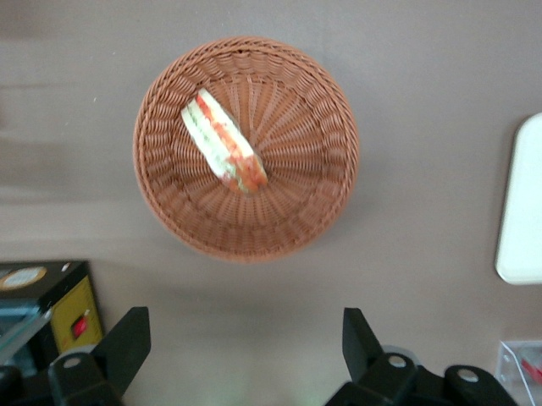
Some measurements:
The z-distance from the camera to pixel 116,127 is 471 mm.
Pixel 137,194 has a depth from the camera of 502 mm.
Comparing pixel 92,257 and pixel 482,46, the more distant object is pixel 92,257.
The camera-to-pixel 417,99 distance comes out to 454 mm.
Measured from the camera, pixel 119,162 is 487 mm away.
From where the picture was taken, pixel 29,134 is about 476 mm away.
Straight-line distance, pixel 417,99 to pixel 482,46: 102 mm.
